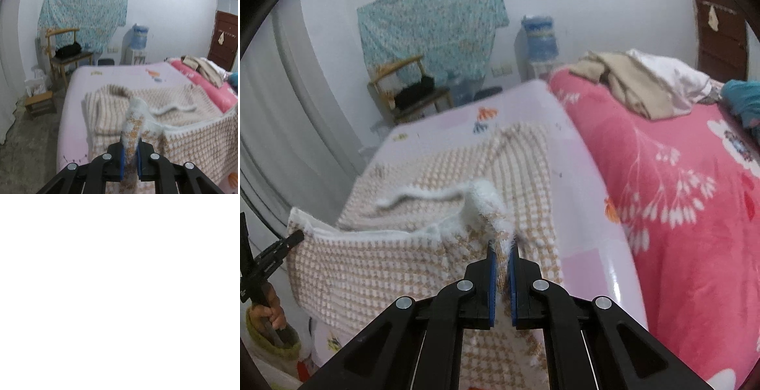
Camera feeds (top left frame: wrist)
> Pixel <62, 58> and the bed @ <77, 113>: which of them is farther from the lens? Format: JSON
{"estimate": "pixel <62, 58>"}
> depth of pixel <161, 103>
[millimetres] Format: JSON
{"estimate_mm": 296}
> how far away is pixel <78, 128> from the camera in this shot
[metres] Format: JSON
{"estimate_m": 0.252}
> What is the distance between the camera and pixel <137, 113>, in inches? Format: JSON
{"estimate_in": 4.1}
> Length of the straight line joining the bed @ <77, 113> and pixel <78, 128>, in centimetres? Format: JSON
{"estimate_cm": 5.5}
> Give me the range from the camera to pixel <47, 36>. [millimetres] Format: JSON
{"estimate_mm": 893}
